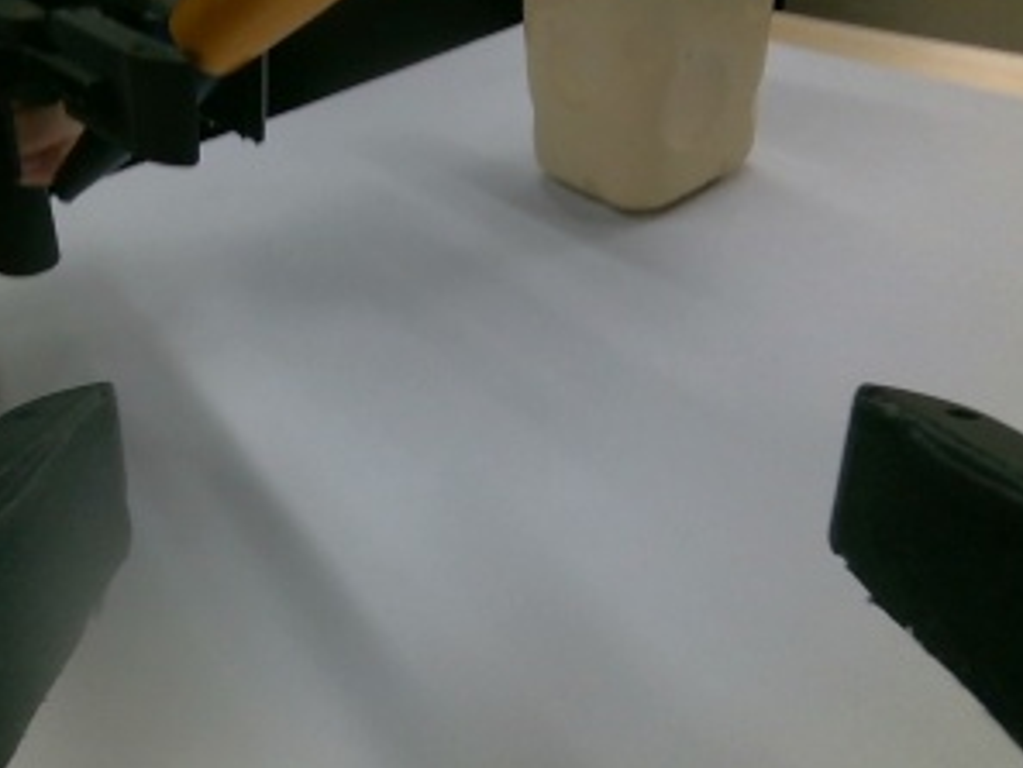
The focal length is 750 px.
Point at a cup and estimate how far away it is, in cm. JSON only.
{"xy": [642, 15], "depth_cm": 27.3}
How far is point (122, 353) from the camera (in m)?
0.32
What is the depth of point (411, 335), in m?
0.30
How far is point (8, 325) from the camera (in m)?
0.36
